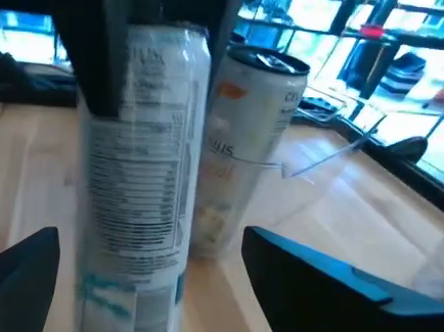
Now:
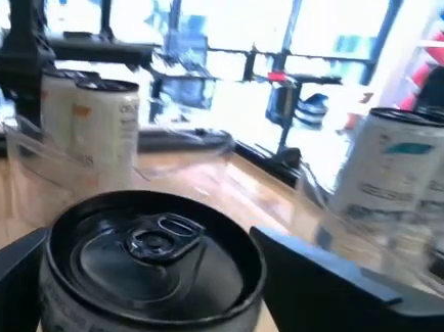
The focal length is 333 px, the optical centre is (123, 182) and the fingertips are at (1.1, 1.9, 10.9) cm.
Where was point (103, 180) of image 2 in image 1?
[237, 174]
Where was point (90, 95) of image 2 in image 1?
[250, 74]
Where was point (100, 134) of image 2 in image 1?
[251, 122]
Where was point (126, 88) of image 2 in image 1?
[297, 71]
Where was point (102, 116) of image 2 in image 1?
[260, 102]
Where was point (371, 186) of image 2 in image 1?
out of view
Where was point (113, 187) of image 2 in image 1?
[244, 183]
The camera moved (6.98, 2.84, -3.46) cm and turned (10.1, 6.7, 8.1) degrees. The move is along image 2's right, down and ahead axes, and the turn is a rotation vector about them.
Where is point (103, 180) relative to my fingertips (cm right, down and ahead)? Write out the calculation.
Match in image 1: (237, 174)
Lens distortion: small
Corrected for the turn = (237, 174) rotated by (-10.1, -6.7, -8.1) degrees = (198, 219)
Disparity in x = 198 - 103 = 95 px
Pixels from centre = 198 - 123 = 75 px
Depth = (focal length * move right - pixels from centre * move ahead) / disparity = (333 * 6.98 - 75 * (-3.46)) / 95 = (2324.34 - (-259.5)) / 95 = 2583.84 / 95 = 27.2 cm
Right of the camera = (x - centre x) * depth / focal length = (103 - 123) * 27.2 / 333 = -1.6 cm
Down from the camera = (y - centre y) * depth / focal length = (180 - 182) * 27.2 / 333 = -0.2 cm
From the fingertips = (right, down, depth) - fingertips = (-1.6, -0.2, 27.2) - (1.1, 1.9, 10.9) = (-2.7, -2.1, 16.3) cm
If I closed now, would that point be between the fingertips? no
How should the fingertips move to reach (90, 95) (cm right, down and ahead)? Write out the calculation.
Match in image 1: (250, 74)
Lens distortion: small
Corrected for the turn = (250, 74) rotated by (-10.1, -6.7, -8.1) degrees = (192, 126)
Disparity in x = 192 - 90 = 102 px
Pixels from centre = 192 - 123 = 69 px
Depth = (focal length * move right - pixels from centre * move ahead) / disparity = (333 * 6.98 - 69 * (-3.46)) / 102 = (2324.34 - (-238.74)) / 102 = 2563.08 / 102 = 25.1 cm
Right of the camera = (x - centre x) * depth / focal length = (90 - 123) * 25.1 / 333 = -2.5 cm
Down from the camera = (y - centre y) * depth / focal length = (95 - 182) * 25.1 / 333 = -6.6 cm
From the fingertips = (right, down, depth) - fingertips = (-2.5, -6.6, 25.1) - (1.1, 1.9, 10.9) = (-3.6, -8.5, 14.2) cm
If I closed now, would that point be between the fingertips? no
